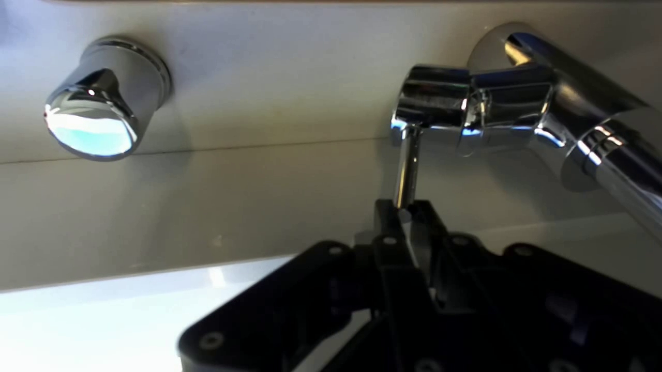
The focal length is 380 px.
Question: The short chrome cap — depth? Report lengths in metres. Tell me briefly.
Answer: 0.174 meters from the camera.

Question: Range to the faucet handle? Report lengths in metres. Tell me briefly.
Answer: It's roughly 0.181 meters from the lens.

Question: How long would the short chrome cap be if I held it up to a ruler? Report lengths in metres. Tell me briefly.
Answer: 0.070 meters.

